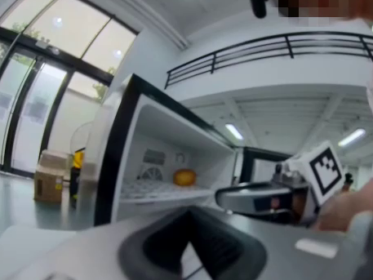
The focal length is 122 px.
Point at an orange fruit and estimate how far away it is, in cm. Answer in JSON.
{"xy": [183, 176], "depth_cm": 40.2}
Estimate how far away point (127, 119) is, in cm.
14.3
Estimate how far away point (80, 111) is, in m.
2.17
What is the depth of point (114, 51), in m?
2.44
